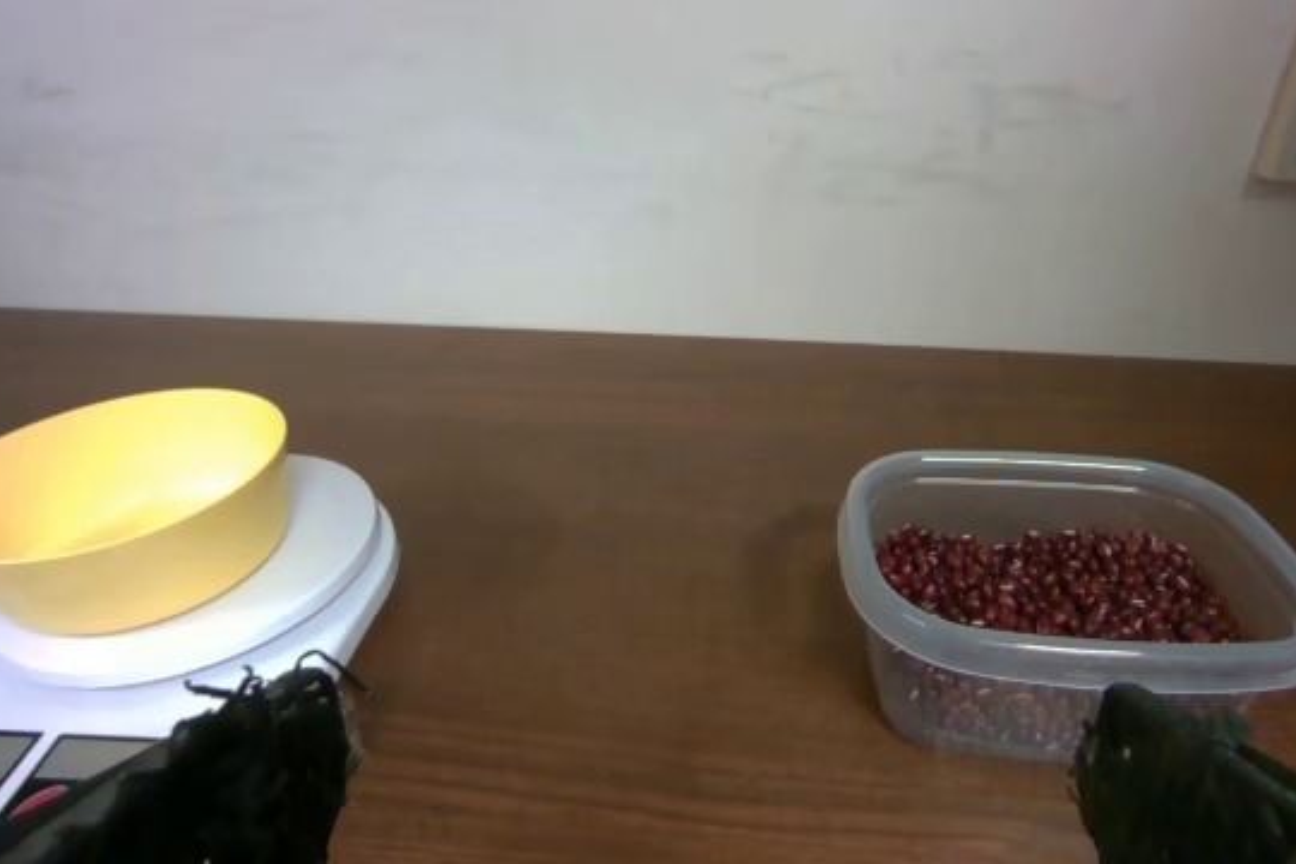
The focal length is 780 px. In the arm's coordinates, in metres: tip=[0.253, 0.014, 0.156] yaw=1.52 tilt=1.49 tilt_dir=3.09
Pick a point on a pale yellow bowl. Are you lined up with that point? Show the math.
Pale yellow bowl: at (123, 495)
Going straight down, the gripper lands: below the picture
Error right in the picture ≈ -0.264 m
Error up in the picture ≈ 0.216 m
Picture right, in the arm's axes = (cos(yaw), sin(yaw)) = (cos(1.52), sin(1.52)) = (0.051, 0.999)
Picture up, in the arm's axes = (-sin(yaw), cos(yaw)) = (-0.999, 0.051)
Move = error right · picture right + error up · picture up = -0.264 · (0.051, 0.999) + 0.216 · (-0.999, 0.051) = (-0.229, -0.253) m
Goal = tip + move = (0.253, 0.014) + (-0.229, -0.253) = (0.024, -0.239) m
Distance to move = √((-0.229)² + (-0.253)²) = 0.341 m
Lined up (within 0.02 m)? 0.341 ≥ 0.02, so no
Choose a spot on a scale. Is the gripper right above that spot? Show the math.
Scale: at (75, 699)
Going straight down, the gripper lands: below the picture
Error right in the picture ≈ -0.228 m
Error up in the picture ≈ 0.125 m
Picture right, in the arm's axes = (cos(yaw), sin(yaw)) = (cos(1.52), sin(1.52)) = (0.051, 0.999)
Picture up, in the arm's axes = (-sin(yaw), cos(yaw)) = (-0.999, 0.051)
Move = error right · picture right + error up · picture up = -0.228 · (0.051, 0.999) + 0.125 · (-0.999, 0.051) = (-0.137, -0.221) m
Goal = tip + move = (0.253, 0.014) + (-0.137, -0.221) = (0.116, -0.207) m
Distance to move = √((-0.137)² + (-0.221)²) = 0.260 m
Lined up (within 0.02 m)? 0.260 ≥ 0.02, so no
